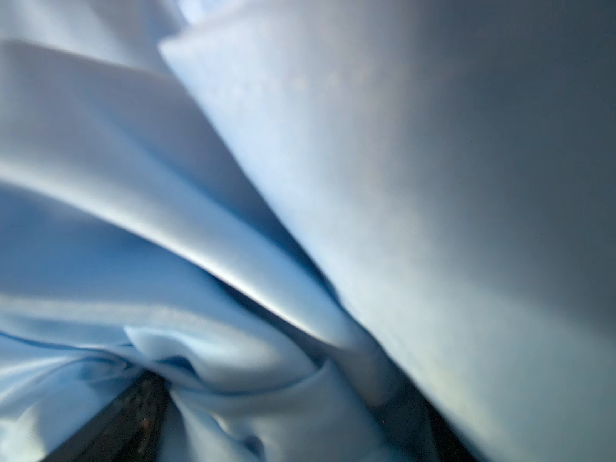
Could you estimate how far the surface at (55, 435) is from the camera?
3.1 inches
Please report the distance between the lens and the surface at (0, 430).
3.2 inches
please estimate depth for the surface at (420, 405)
3.5 inches
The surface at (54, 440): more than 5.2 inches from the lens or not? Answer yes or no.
No
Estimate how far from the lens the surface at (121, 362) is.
3.4 inches
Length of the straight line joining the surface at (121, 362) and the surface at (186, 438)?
1.3 inches
